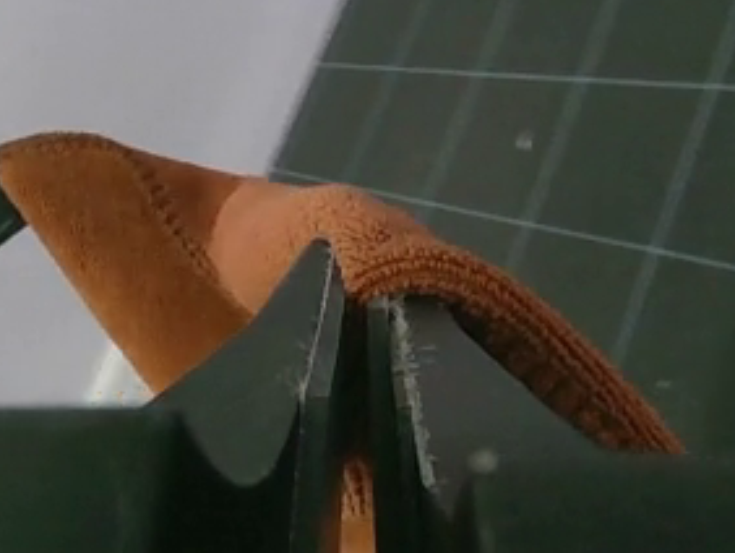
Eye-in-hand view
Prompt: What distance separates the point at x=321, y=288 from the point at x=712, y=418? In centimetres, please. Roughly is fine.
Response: 47 cm

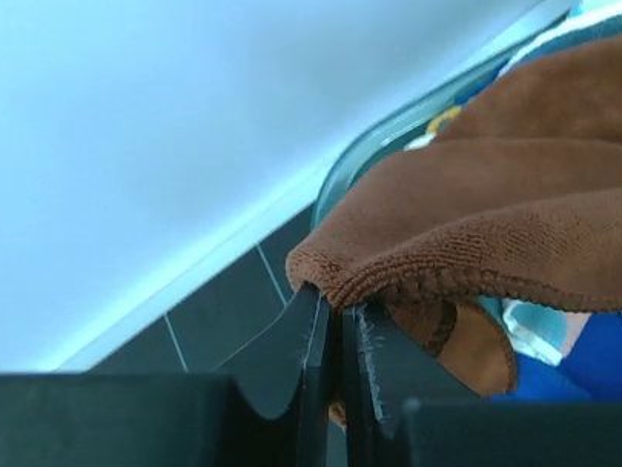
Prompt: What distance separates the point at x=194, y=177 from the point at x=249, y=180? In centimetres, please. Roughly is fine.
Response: 5 cm

